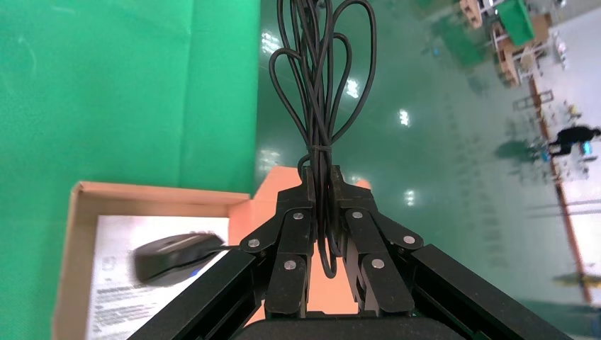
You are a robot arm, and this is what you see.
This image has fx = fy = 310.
[request] Need depth of the spot at x=319, y=110 from the camera. A rough figure will do.
[reply] Close to 144 mm.
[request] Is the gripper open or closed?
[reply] The gripper is closed on what it's holding.
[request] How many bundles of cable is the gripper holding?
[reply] The gripper is holding one bundle of cable.
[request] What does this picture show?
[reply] A black gripper holds a bundled black cable above an open cardboard box containing a dark mouse-like object and a printed white paper, with a green surface beside it and a shiny green floor beyond.
[request] Checking: how far is the white sheet at pixel x=117, y=283 from my camera right now? A rough figure will do.
[reply] About 308 mm.
